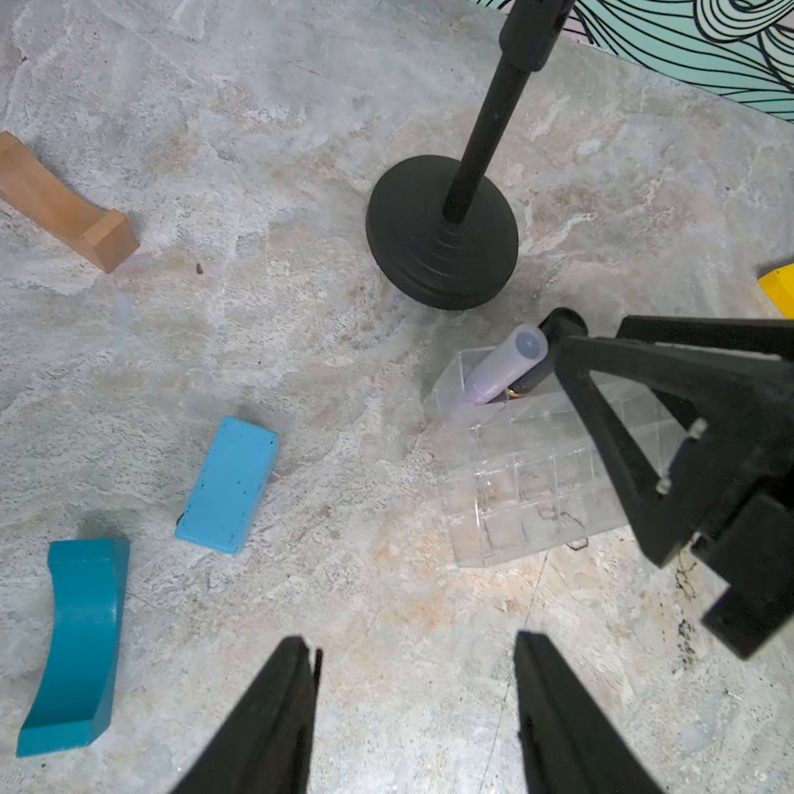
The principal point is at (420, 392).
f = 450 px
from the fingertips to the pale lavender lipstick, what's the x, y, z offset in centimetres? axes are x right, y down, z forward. (4.3, -6.7, 11.6)
